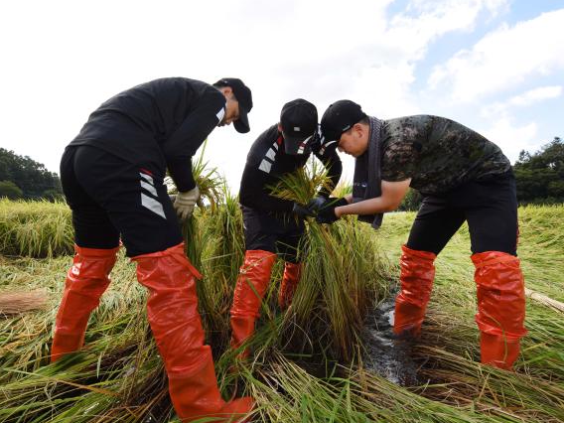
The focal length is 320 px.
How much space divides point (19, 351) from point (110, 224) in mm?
956

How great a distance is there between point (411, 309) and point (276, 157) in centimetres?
139

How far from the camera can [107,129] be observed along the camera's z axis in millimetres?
1328

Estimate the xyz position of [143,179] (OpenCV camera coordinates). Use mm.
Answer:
(-572, -134, 1321)

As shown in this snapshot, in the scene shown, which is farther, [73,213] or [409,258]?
[409,258]

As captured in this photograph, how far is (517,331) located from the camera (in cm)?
154

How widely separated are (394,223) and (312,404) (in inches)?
306

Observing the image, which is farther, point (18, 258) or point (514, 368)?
point (18, 258)

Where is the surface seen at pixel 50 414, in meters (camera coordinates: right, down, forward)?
(-1.02, 0.89, 1.41)

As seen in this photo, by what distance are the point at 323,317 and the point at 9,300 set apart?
232 cm

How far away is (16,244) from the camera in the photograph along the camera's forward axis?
4401 millimetres

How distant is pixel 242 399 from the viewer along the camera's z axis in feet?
4.58

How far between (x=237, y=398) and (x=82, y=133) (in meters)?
1.36

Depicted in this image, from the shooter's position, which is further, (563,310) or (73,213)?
(563,310)

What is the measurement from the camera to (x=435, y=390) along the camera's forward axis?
1.59 meters

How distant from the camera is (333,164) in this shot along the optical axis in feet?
7.38

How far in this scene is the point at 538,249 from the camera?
14.7 feet

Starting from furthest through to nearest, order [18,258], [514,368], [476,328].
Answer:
1. [18,258]
2. [476,328]
3. [514,368]

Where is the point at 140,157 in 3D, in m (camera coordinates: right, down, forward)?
(-0.59, -0.23, 1.34)

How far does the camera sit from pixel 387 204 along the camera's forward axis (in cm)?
173

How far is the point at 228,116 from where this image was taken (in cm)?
190

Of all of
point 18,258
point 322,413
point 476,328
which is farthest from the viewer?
point 18,258

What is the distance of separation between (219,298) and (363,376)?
1107mm
